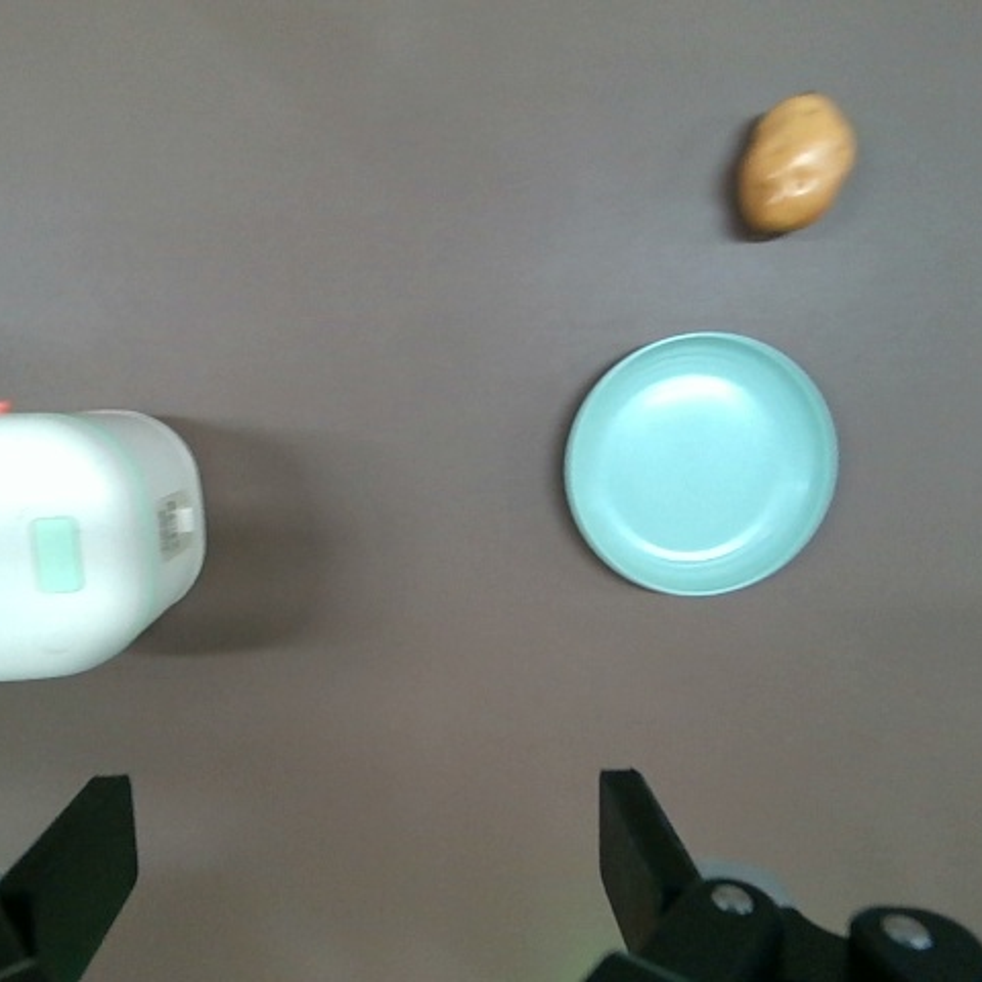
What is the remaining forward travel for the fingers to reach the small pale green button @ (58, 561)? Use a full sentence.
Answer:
In the pointing direction, the distance still to close between the jaws and the small pale green button @ (58, 561) is 30.1 centimeters.
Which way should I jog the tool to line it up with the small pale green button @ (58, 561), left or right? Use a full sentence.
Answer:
The small pale green button @ (58, 561) lies to the gripper's left.
